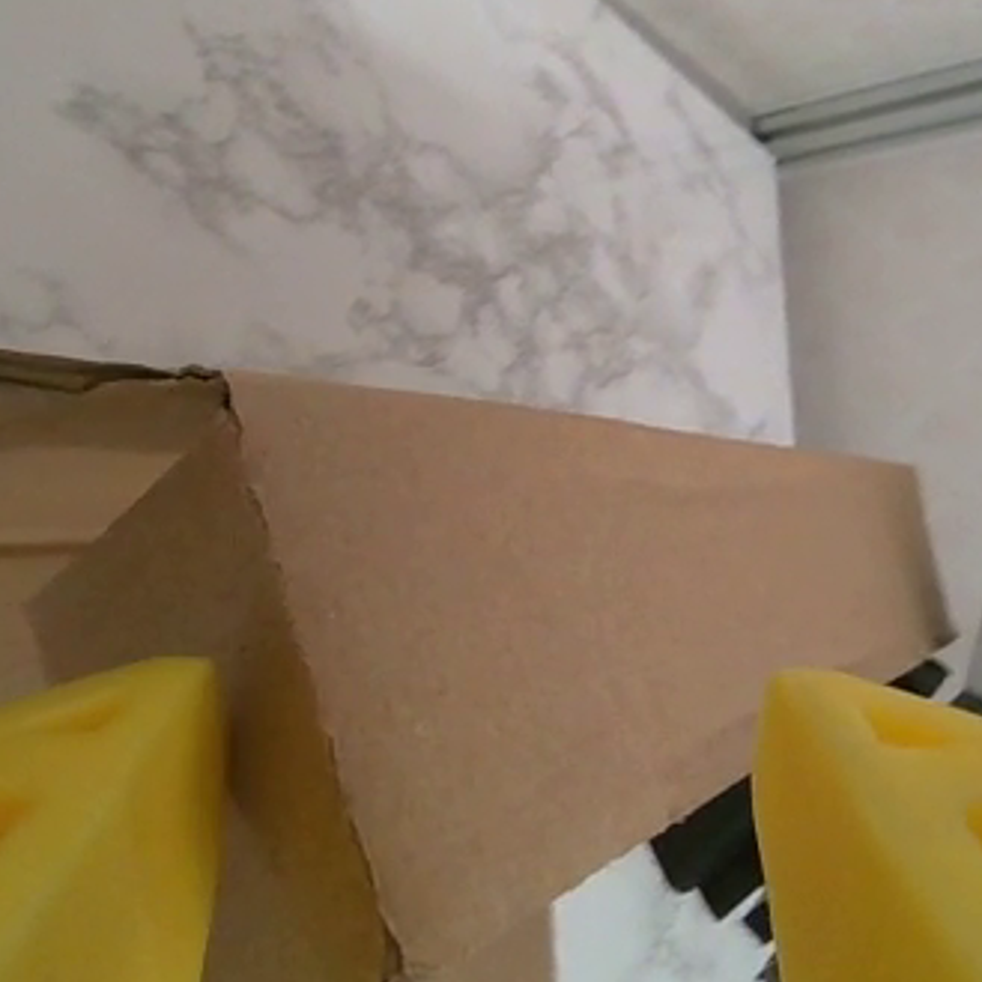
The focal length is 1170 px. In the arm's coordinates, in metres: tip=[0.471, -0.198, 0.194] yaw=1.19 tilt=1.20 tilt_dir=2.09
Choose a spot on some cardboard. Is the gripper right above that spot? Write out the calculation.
Cardboard: pixel (493, 628)
Spot straight below the gripper: (385, 725)
Offset right in the image ≈ 0.022 m
Offset up in the image ≈ 0.010 m
Image right, in the arm's axes = (cos(yaw), sin(yaw)) = (cos(1.19), sin(1.19)) = (0.372, 0.928)
Image up, in the arm's axes = (-sin(yaw), cos(yaw)) = (-0.928, 0.372)
Move = offset right × image right + offset up × image up = 0.022 × (0.372, 0.928) + 0.010 × (-0.928, 0.372) = (-0.001, 0.024) m
Goal = tip + move = (0.471, -0.198) + (-0.001, 0.024) = (0.470, -0.174) m
Length of the move = √((-0.001)² + 0.024²) = 0.024 m
Lined up (within 0.02 m)? 0.024 ≥ 0.02, so no
